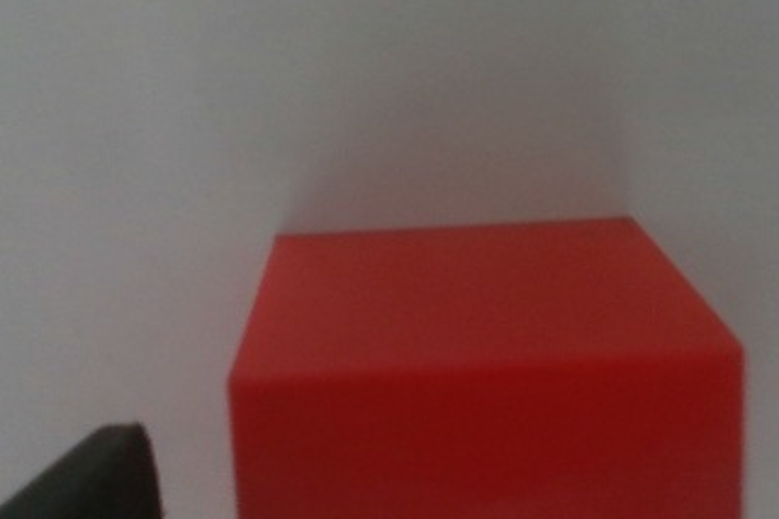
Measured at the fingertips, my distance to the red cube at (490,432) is 0.017 meters.
